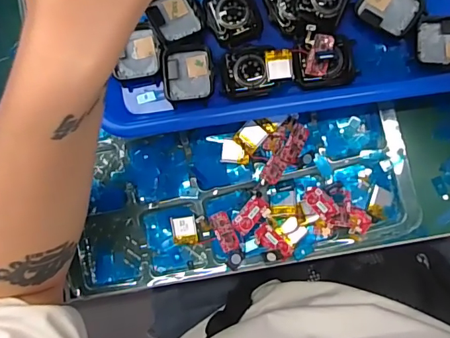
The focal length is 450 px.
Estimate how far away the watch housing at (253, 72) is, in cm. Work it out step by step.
Opposite edges: (222, 85), (277, 85)
True span: about 3.9 cm
Span in pixels = 277 - 222 = 55 px
Distance = focal length * true span / span in pixels = 450 * 3.9 / 55 = 31.9 cm
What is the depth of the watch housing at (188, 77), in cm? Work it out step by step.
Opposite edges: (187, 45), (187, 100)
True span: about 4.1 cm
Span in pixels = 100 - 45 = 55 px
Distance = focal length * true span / span in pixels = 450 * 4.1 / 55 = 33.5 cm
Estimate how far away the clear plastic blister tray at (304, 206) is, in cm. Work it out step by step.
Opposite edges: (73, 262), (422, 208)
True span: about 26.0 cm
Span in pixels = sqrt((422 - 73)^2 + (262 - 208)^2) = 353 px
Distance = focal length * true span / span in pixels = 450 * 26.0 / 353 = 33.1 cm
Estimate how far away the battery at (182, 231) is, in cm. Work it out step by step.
Opposite edges: (182, 217), (186, 244)
True span: about 2.1 cm
Span in pixels = sqrt((186 - 182)^2 + (244 - 217)^2) = 27 px
Distance = focal length * true span / span in pixels = 450 * 2.1 / 27 = 35.0 cm
